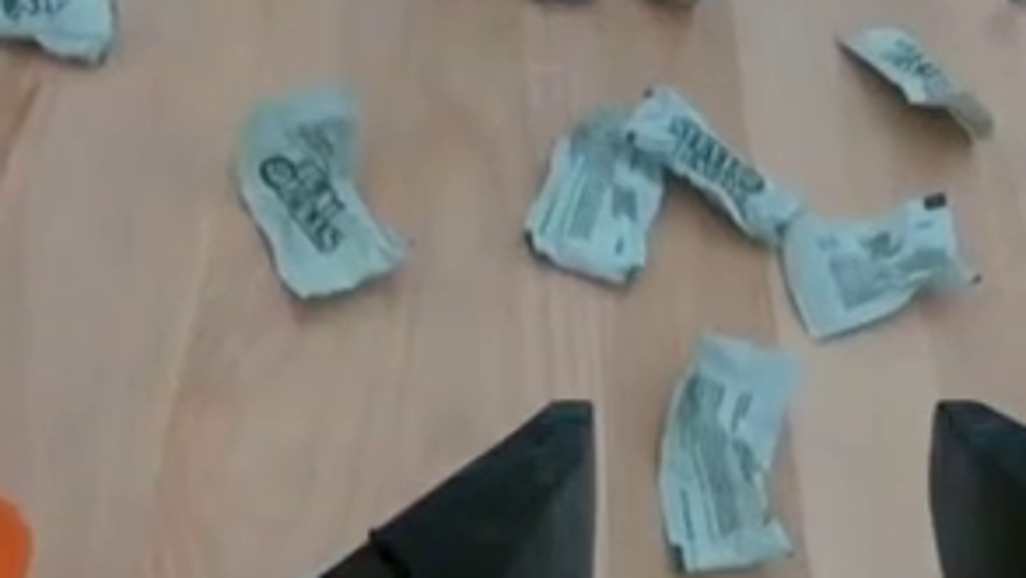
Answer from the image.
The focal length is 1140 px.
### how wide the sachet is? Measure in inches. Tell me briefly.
Probably around 1.1 inches.

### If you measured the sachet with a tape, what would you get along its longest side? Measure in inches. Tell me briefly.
Best guess, 2.1 inches.

